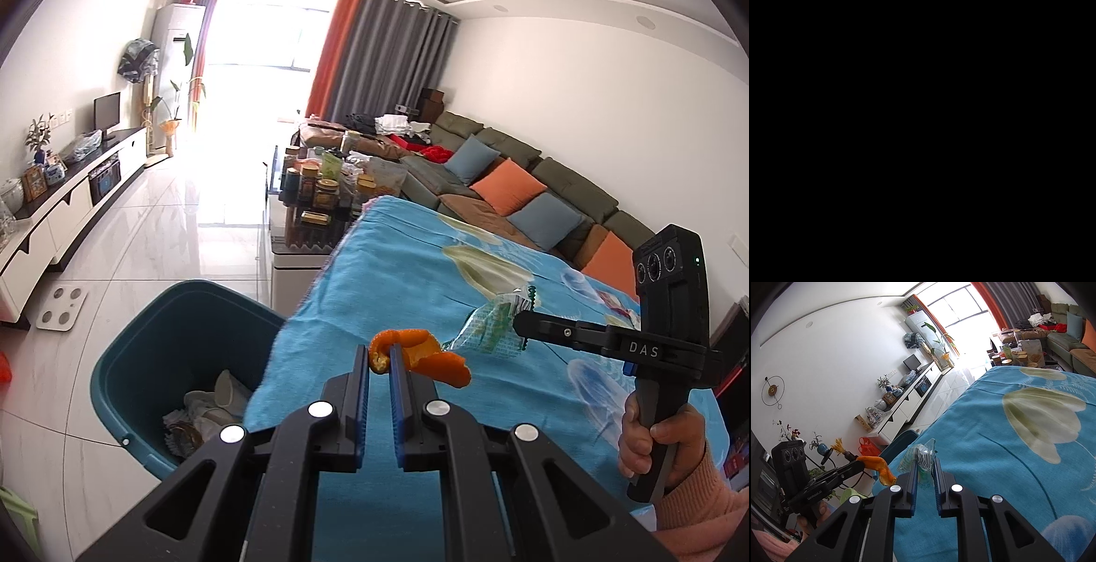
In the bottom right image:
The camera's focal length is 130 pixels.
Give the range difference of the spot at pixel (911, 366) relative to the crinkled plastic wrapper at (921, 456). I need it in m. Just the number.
2.33
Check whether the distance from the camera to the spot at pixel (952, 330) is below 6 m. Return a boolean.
true
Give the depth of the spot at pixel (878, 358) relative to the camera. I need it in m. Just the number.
1.99
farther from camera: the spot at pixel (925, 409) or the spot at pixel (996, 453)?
spot at pixel (925, 409)
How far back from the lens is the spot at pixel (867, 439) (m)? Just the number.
1.63
